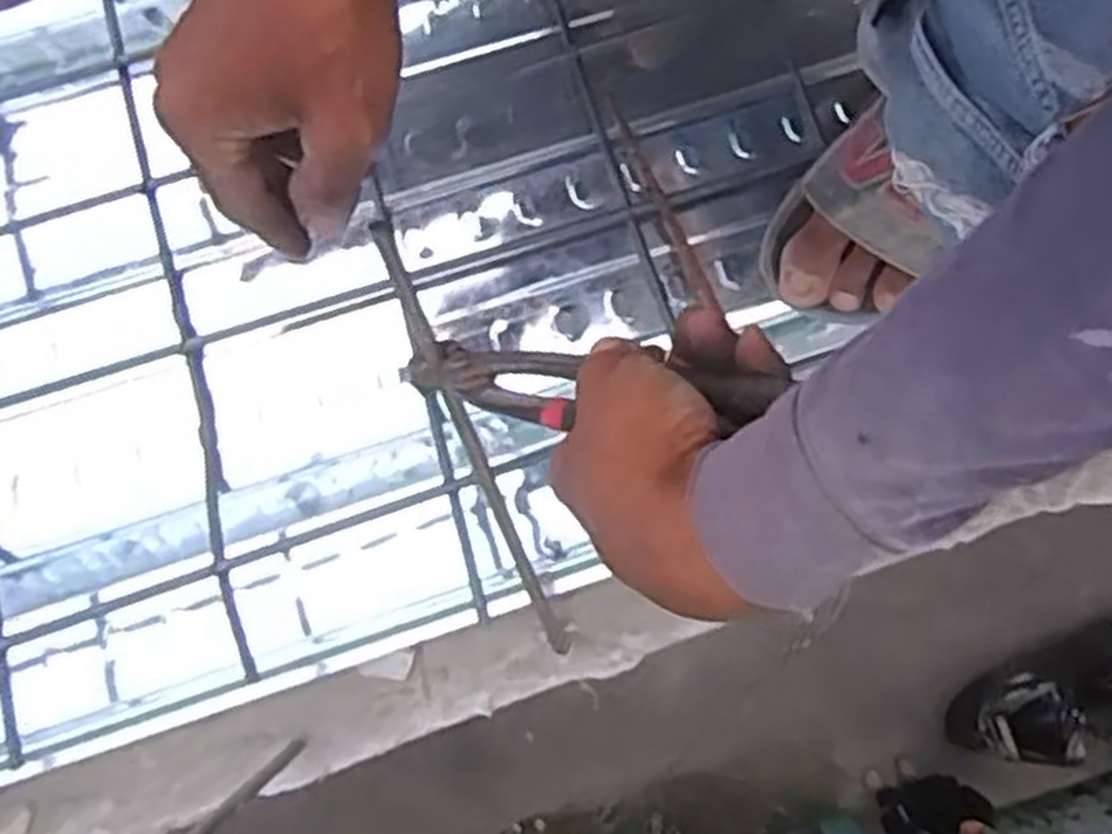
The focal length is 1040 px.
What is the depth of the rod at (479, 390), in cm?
53.7
